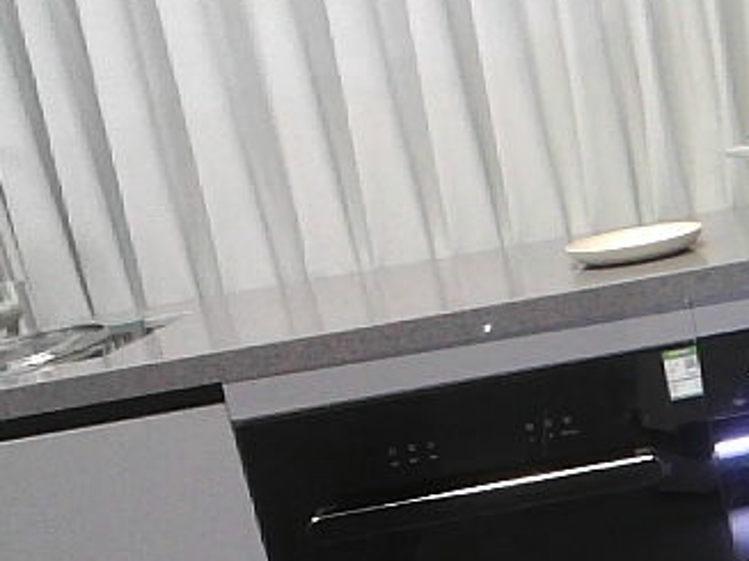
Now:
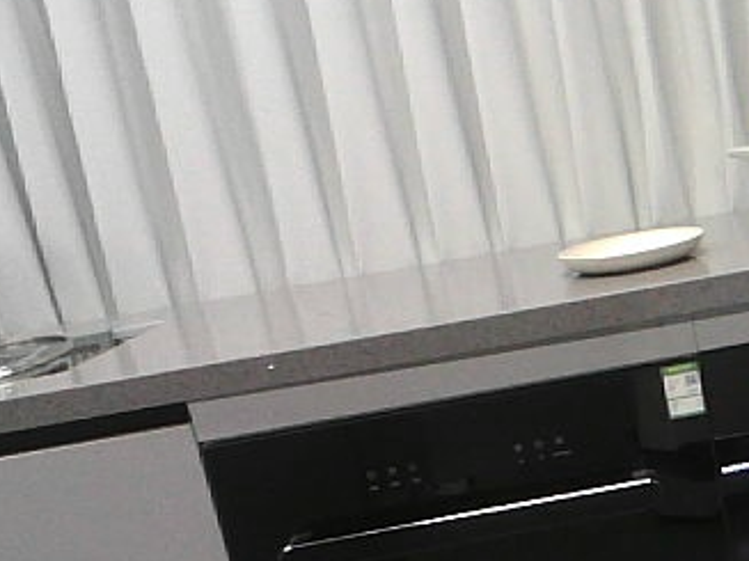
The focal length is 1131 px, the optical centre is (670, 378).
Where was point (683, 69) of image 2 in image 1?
[684, 73]
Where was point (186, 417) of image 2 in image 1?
[220, 398]
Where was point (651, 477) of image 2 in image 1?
[653, 454]
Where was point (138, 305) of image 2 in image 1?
[167, 297]
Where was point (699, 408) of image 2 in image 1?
[698, 390]
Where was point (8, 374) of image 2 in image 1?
[50, 358]
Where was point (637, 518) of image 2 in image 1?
[639, 493]
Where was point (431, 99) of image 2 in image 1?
[445, 102]
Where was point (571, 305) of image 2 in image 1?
[577, 293]
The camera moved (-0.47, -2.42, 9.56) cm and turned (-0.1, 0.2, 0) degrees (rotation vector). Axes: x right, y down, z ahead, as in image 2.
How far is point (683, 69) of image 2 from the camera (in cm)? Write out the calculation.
Match in image 1: (684, 73)
Lens distortion: small
With the camera's turn undone = (684, 73) rotated by (0.1, -0.2, 0) degrees = (680, 71)
Parallax in x = 680 − 683 = -3 px, too small to triangulate
Depth ≈ 188.1 cm
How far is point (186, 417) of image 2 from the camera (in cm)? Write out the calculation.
Match in image 1: (220, 398)
Lens distortion: small
With the camera's turn undone = (220, 398) rotated by (0.1, -0.2, 0) degrees = (215, 396)
Parallax in x = 215 − 186 = 29 px
Pixels from centre = 215 − 670 = -455 px
Depth = (focal length × move right − pixels from centre × move ahead) / parallax = (1131 × (-0.47) − (-455) × 9.56) / 29 = (-531.57 − (-4349.8)) / 29 = 3818.23 / 29 = 131.7 cm
